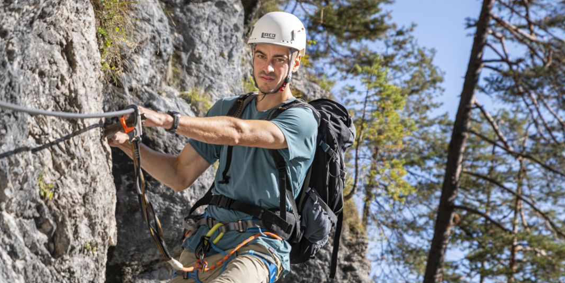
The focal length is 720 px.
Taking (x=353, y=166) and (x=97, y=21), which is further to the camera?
(x=353, y=166)

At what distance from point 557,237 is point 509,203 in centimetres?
723

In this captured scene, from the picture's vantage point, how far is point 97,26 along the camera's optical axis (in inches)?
253

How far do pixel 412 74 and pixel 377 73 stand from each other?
6576 millimetres

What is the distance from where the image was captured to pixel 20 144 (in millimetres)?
4035

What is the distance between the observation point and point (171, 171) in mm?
4937

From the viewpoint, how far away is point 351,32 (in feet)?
59.1

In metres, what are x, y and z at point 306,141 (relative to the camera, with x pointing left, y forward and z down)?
(-0.14, 4.31, 0.00)

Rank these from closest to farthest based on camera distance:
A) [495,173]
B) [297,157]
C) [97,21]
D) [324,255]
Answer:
[297,157] < [97,21] < [324,255] < [495,173]

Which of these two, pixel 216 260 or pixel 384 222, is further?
pixel 384 222

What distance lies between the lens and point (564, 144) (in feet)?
51.2

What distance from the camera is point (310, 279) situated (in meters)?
9.76

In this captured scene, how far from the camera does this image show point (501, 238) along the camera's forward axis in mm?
14689

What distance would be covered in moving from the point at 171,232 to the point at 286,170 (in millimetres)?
3901

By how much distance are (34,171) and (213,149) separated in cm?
120

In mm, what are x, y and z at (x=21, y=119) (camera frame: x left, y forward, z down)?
(1444, 4005, -124)

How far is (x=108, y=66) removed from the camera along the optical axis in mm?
6610

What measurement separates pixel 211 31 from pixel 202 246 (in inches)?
202

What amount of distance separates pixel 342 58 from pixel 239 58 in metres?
8.99

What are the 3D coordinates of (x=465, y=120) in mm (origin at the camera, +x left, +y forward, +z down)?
(-3814, 15031, -436)

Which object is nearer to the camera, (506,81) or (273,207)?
(273,207)

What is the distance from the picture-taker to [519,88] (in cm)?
1520

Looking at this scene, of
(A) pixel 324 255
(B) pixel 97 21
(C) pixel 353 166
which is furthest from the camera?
(C) pixel 353 166
